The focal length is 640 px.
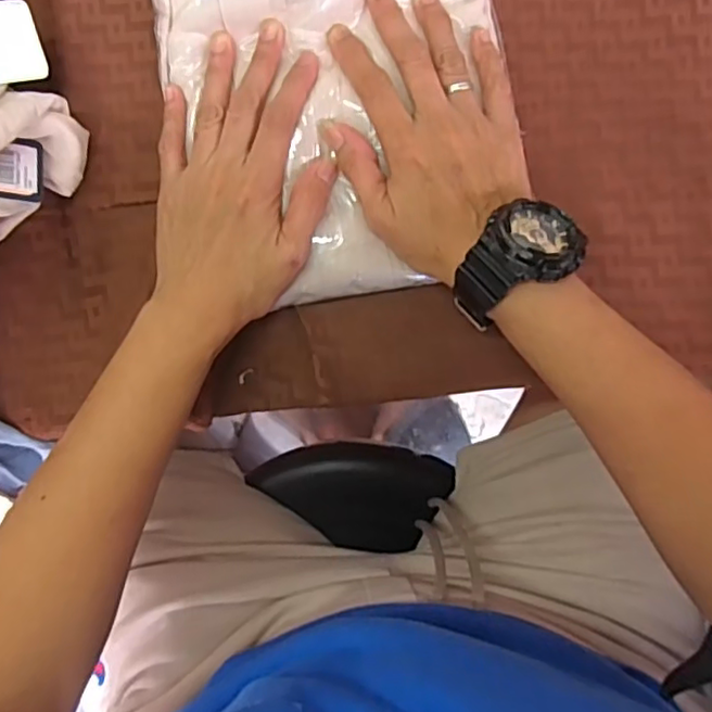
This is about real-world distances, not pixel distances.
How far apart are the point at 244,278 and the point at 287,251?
2.9 centimetres

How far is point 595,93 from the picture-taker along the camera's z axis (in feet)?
1.308

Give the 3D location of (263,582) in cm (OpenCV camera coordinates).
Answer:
(-7.3, 16.5, 51.3)

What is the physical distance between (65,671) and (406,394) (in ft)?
0.766

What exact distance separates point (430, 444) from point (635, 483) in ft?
2.333

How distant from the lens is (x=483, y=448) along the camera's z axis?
0.596 metres

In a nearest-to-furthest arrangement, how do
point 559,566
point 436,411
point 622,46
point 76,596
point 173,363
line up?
1. point 76,596
2. point 173,363
3. point 622,46
4. point 559,566
5. point 436,411

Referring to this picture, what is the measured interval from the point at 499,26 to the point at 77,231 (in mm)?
297

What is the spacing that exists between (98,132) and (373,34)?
18.7 cm

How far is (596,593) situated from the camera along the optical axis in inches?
20.13

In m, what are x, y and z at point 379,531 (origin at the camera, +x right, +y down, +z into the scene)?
(0.016, 0.147, 0.603)

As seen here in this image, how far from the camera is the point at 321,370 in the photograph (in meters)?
0.411

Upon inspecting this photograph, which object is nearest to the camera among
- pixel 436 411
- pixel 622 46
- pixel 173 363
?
pixel 173 363

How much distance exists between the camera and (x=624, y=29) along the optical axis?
39.3 centimetres

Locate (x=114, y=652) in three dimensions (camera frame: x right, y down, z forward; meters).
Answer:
(-0.177, 0.210, 0.489)

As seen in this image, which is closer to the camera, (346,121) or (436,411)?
(346,121)

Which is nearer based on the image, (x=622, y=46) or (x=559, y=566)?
(x=622, y=46)

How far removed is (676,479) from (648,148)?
0.201 m

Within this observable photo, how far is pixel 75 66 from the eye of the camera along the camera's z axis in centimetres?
37.6

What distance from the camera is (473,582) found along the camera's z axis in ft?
1.564

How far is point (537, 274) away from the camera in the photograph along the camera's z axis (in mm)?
338

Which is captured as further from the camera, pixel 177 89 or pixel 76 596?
pixel 177 89

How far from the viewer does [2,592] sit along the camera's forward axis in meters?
0.297
